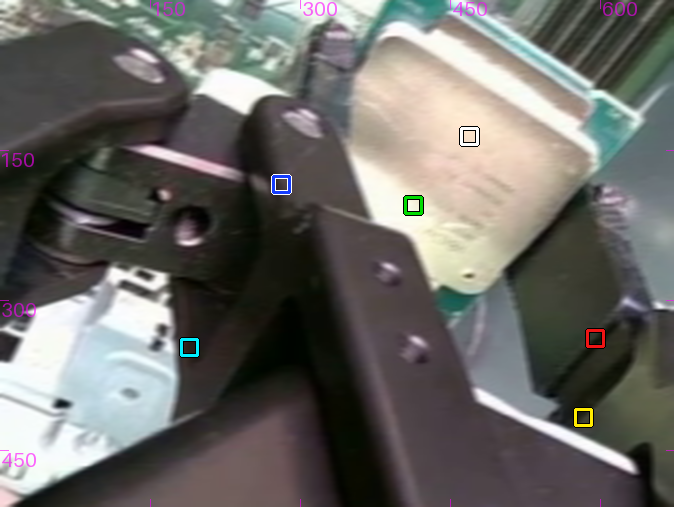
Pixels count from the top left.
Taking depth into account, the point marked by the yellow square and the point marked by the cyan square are 0.060 m apart.
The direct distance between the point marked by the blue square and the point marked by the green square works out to 0.053 m.
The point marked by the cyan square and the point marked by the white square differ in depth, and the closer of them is the point marked by the cyan square.
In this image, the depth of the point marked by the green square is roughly 0.153 m.
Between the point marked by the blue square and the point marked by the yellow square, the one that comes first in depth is the point marked by the blue square.
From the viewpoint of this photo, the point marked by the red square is 0.133 m away.
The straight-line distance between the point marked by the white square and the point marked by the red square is 0.040 m.
